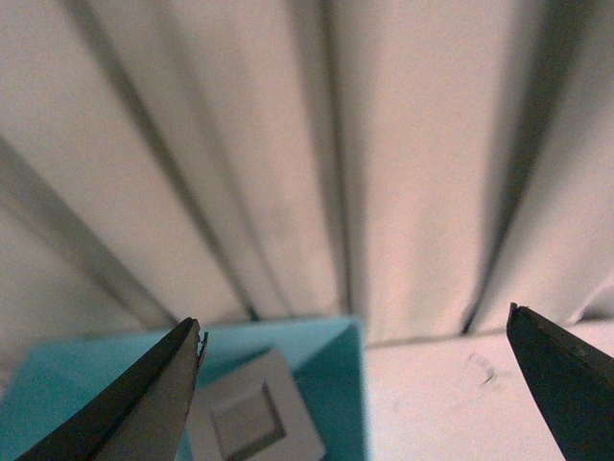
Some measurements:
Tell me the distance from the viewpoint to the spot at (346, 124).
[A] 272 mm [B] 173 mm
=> B
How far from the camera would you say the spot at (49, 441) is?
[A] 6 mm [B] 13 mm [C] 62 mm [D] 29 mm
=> C
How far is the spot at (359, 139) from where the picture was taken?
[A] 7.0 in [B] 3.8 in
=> A
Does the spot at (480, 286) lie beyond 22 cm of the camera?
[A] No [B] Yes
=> B
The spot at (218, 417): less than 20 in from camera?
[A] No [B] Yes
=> B
